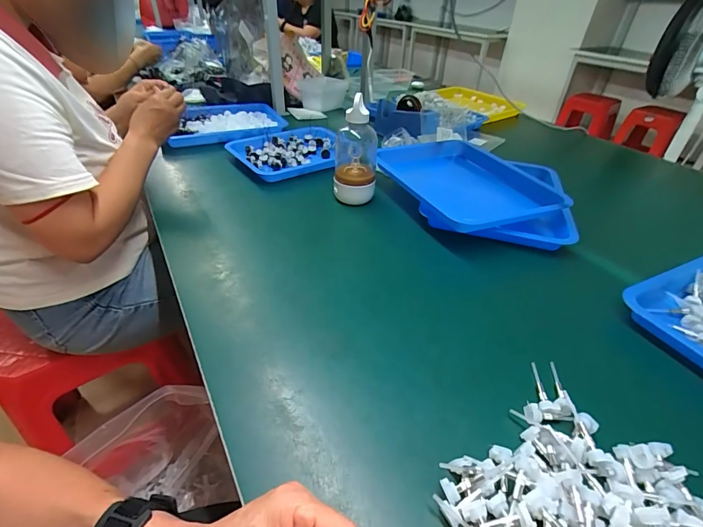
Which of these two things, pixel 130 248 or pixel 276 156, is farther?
pixel 276 156

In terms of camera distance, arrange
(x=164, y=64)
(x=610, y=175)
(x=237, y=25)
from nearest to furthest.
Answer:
(x=237, y=25) → (x=610, y=175) → (x=164, y=64)

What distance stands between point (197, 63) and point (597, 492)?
5.447 feet

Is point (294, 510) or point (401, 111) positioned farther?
point (401, 111)

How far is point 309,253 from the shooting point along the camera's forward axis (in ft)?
1.872

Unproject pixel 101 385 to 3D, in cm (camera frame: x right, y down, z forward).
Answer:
(-77.8, 38.1, 110.9)

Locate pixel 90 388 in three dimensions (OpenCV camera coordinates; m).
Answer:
(-0.805, 0.386, 1.101)

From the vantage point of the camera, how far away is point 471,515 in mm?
277

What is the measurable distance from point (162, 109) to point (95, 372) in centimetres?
53.0

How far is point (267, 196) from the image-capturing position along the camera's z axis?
740 mm

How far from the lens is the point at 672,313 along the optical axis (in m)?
0.478

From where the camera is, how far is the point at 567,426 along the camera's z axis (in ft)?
1.166

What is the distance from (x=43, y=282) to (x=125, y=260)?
123 millimetres

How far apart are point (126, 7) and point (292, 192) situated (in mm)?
382

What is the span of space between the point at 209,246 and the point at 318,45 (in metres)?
1.592

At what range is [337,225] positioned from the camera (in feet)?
2.084

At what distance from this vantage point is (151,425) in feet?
2.237

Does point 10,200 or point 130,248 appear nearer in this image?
point 10,200

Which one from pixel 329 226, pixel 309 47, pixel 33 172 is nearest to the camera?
pixel 33 172

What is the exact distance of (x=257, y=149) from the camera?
0.826m

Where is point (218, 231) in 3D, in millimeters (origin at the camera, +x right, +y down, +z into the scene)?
(-233, -56, 627)

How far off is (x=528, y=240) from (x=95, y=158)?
2.328 feet

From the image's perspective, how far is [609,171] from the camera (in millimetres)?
1203
